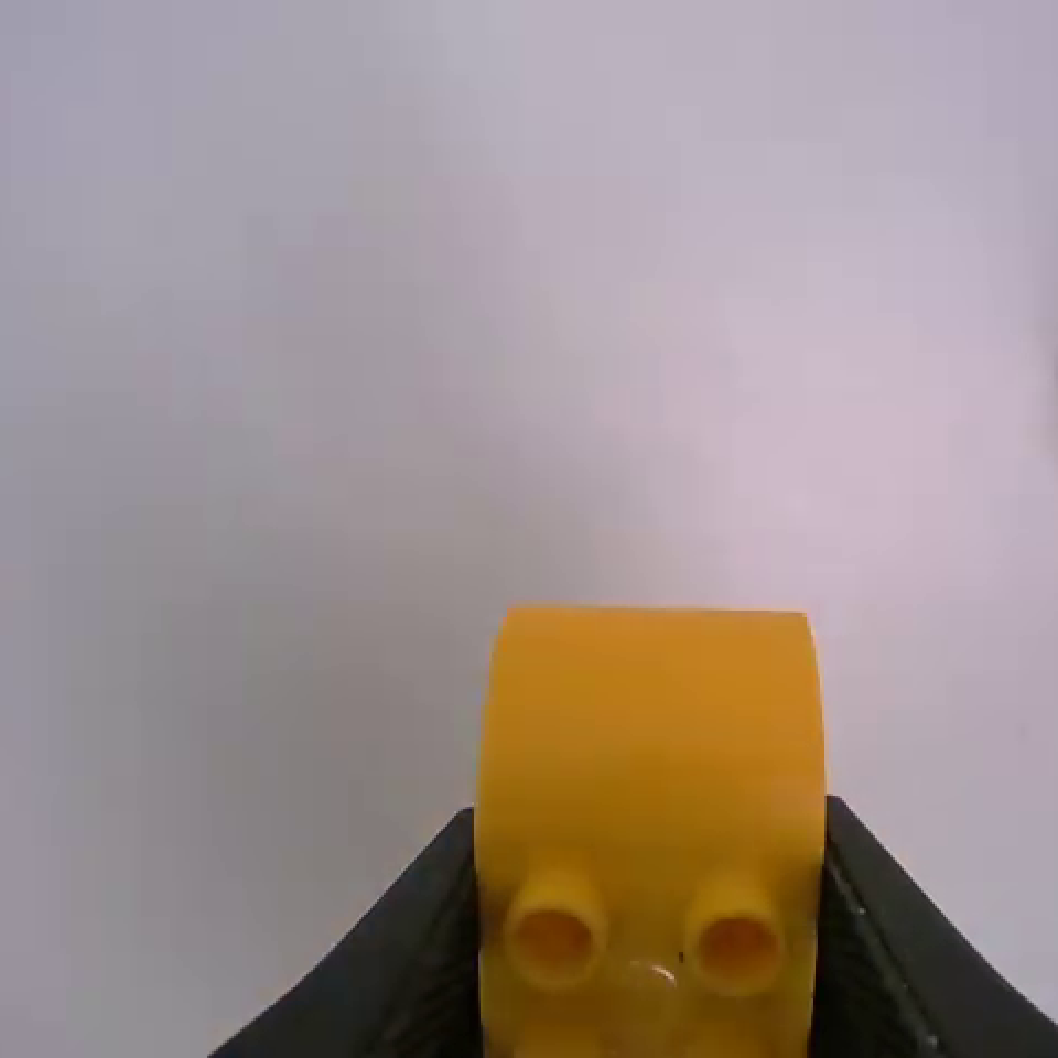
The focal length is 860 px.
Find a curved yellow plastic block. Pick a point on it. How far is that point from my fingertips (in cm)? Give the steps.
Where the fingertips would meet: at (653, 849), depth ≈ 9.5 cm
Curved yellow plastic block: at (653, 810), depth ≈ 7.8 cm
Forward = object depth − fingertip depth = 7.8 − 9.5 = -1.7 cm
Right of the fingertips ≈ 0.0 cm
Down from the fingertips ≈ -1.0 cm
Straight-line distance = √(forward² + right² + down²) = √((-1.7)² + 0.0² + (-1.0)²) = 2.0 cm
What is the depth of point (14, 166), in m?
0.179
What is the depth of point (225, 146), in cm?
18.1
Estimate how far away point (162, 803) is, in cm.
18.9
